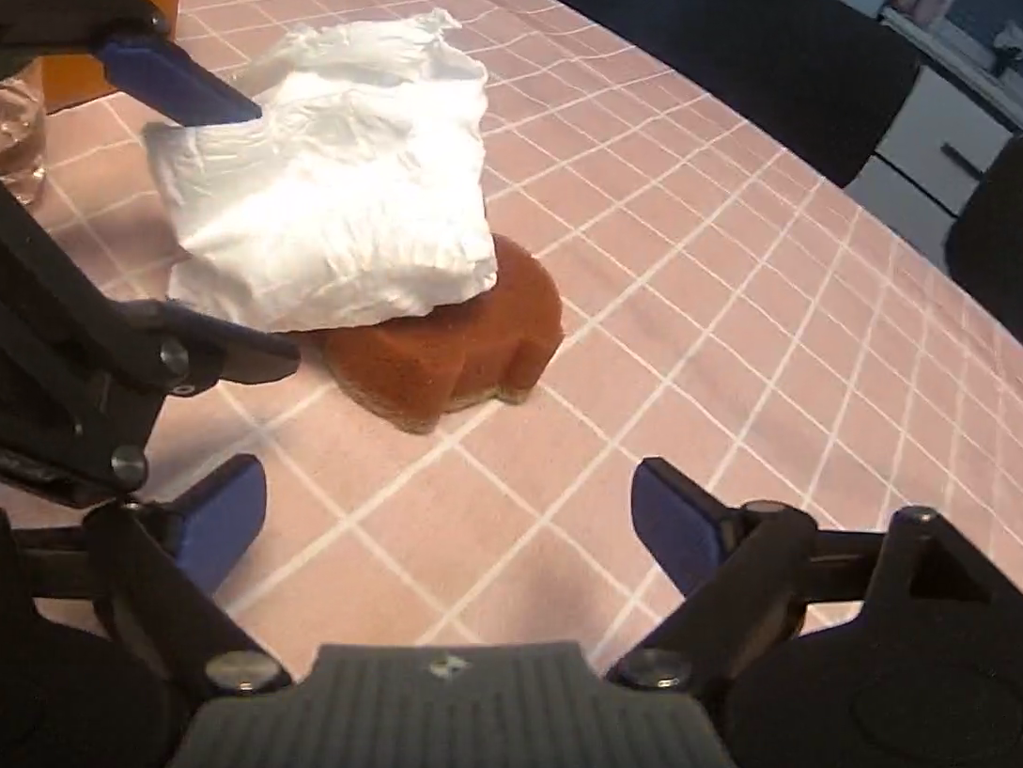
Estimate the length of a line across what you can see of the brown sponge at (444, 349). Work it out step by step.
Actual span ≈ 7.8 cm
Edge pixels: (350, 396), (558, 293)
Span in pixels = sqrt((558 - 350)^2 + (396 - 293)^2) = 232 px
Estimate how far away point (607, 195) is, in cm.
36.1
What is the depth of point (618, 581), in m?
0.199
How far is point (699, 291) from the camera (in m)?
0.323
